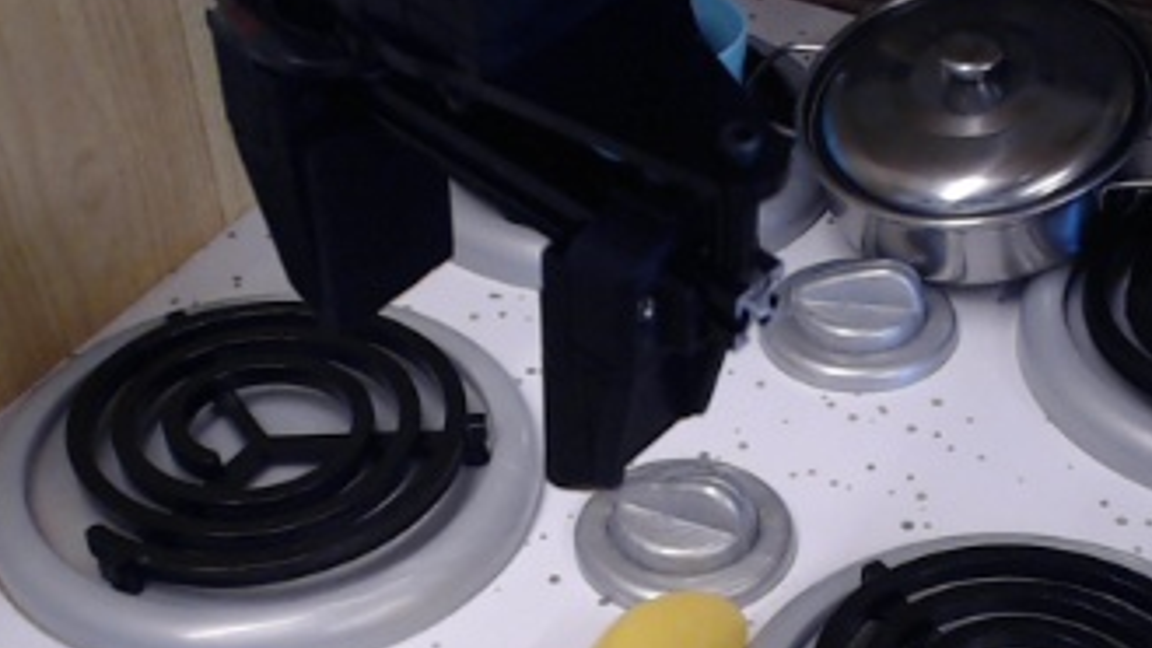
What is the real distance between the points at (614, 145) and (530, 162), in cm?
2.6
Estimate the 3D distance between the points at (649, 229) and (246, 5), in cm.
7.2
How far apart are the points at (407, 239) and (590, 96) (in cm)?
8.1
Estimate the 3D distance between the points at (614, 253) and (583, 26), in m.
0.031
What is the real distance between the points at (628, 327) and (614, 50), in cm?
3.5
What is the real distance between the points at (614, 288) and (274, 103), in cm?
6.4
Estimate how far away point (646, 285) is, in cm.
27.3
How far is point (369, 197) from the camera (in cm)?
32.5
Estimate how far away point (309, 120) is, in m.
0.305
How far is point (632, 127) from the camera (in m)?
0.262
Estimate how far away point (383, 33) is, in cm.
27.1
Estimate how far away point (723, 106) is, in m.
0.266
